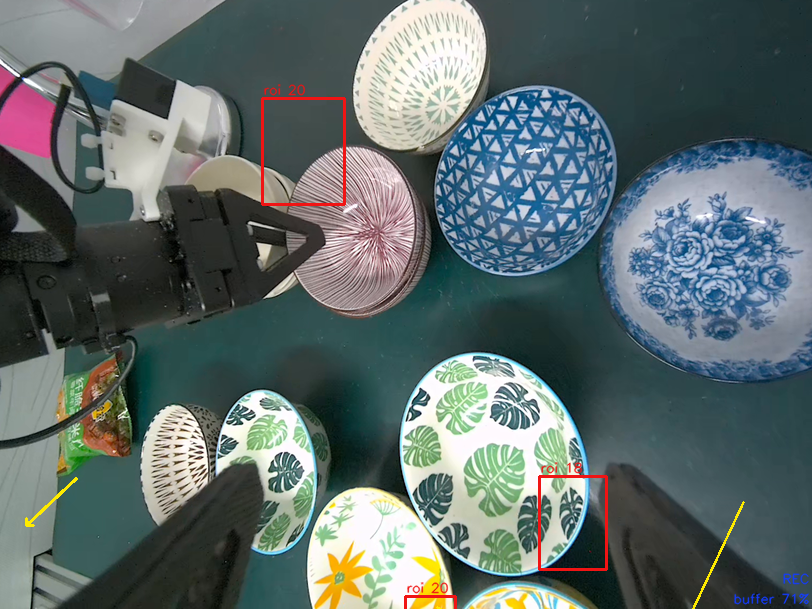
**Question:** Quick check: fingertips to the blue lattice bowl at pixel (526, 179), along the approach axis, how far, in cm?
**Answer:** roughly 20 cm

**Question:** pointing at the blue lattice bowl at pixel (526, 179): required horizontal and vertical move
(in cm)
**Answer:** right by 7 cm, up by 4 cm

